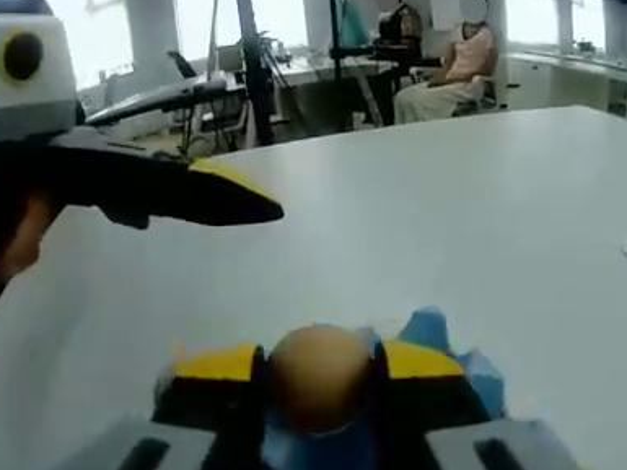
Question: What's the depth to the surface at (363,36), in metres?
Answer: Roughly 1.463 metres from the viewpoint.

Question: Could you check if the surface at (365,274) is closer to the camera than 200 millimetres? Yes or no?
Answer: no

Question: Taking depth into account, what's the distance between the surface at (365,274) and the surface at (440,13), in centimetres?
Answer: Just about 435.7 centimetres.

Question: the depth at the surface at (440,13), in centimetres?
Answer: About 331.8 centimetres.

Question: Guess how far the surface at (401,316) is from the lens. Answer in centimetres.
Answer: About 20.6 centimetres from the camera.

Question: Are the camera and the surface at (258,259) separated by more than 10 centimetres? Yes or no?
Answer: yes

